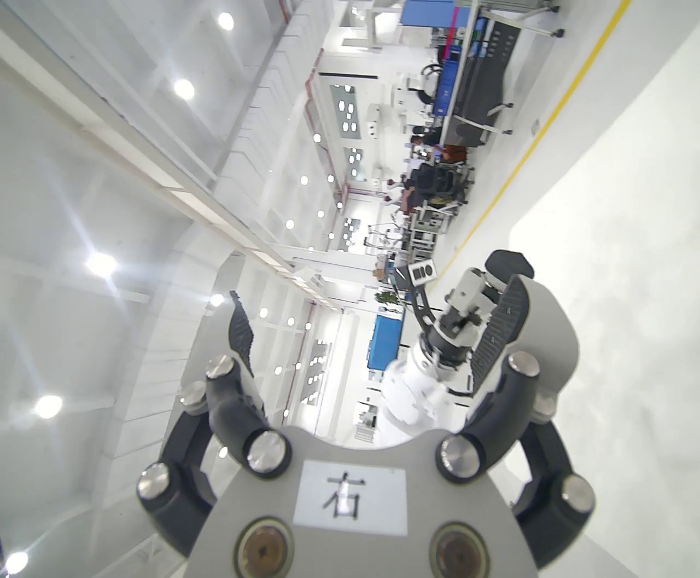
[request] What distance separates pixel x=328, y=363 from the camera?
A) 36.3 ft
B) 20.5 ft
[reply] B) 20.5 ft
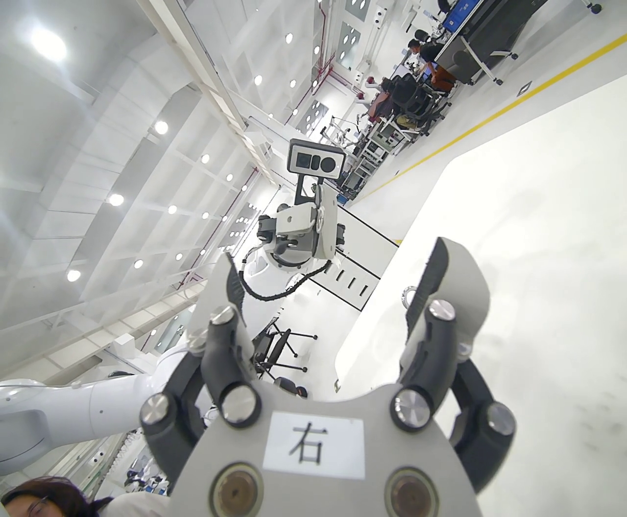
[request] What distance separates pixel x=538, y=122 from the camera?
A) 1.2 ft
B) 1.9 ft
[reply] A) 1.2 ft
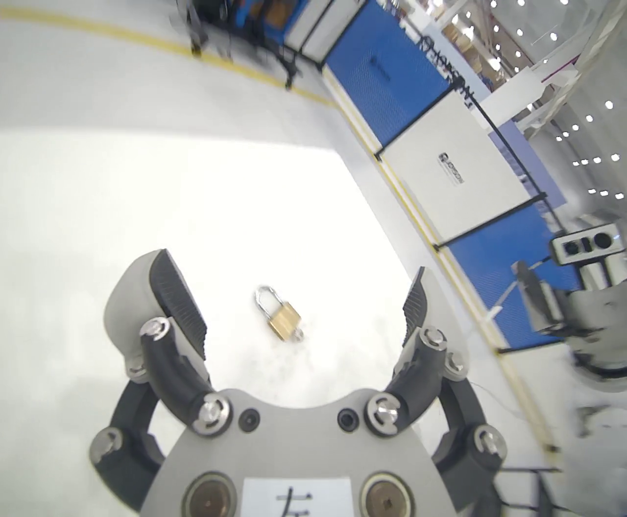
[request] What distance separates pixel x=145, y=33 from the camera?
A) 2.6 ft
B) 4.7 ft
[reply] B) 4.7 ft
